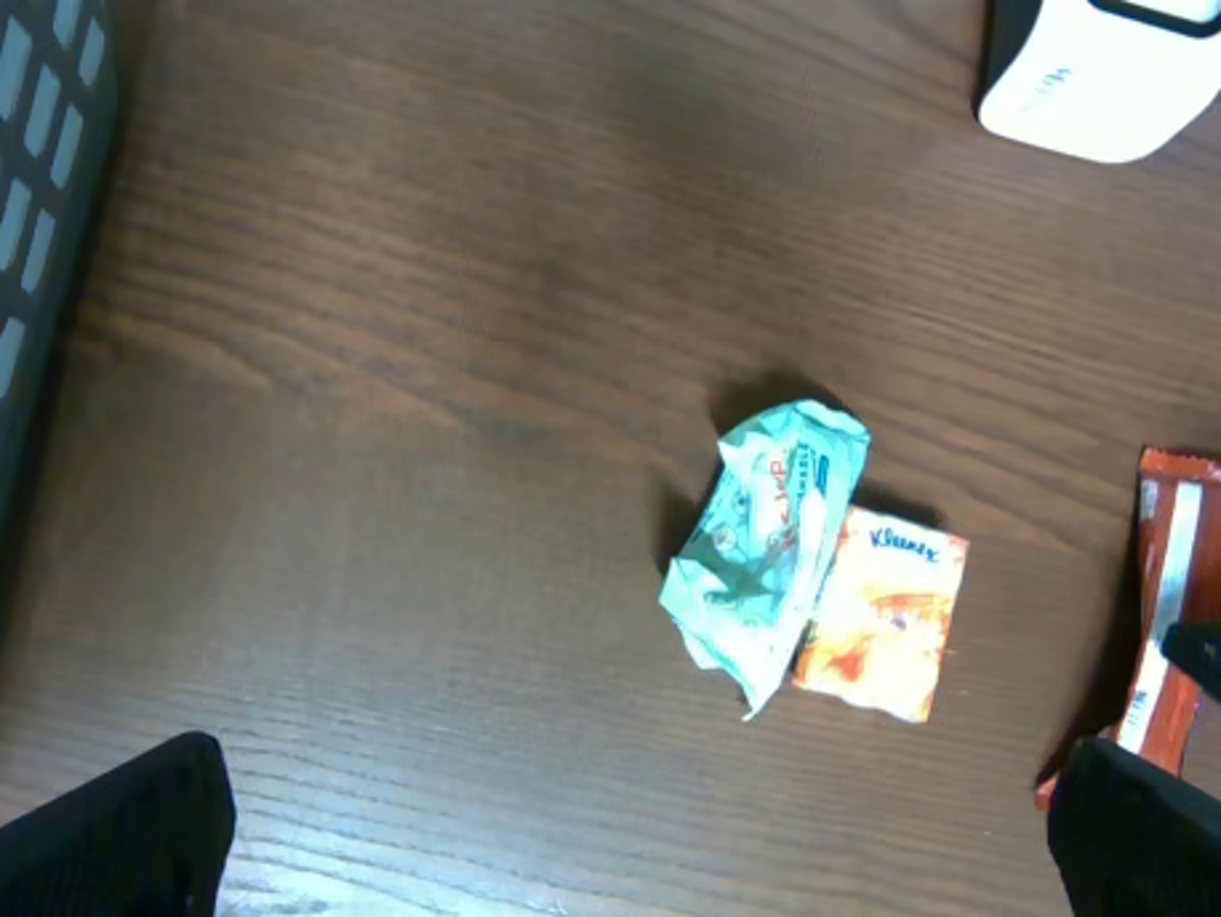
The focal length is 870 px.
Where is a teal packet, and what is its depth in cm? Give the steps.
Position in the image: (739, 598)
Opposite edges: (710, 667), (815, 402)
Size in pixels = √((815 - 710)² + (667 - 402)²) = 285 px
True size ≈ 10.7 cm
Distance from the camera = focal length × true size / size in pixels = 870 × 10.7 / 285 = 32.7 cm
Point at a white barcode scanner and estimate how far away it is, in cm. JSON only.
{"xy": [1105, 67], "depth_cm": 34.4}
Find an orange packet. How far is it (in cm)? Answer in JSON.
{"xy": [1201, 494], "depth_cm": 37.7}
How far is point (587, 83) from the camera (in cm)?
36.7
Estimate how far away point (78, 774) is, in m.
0.303
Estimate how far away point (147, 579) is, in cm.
31.5
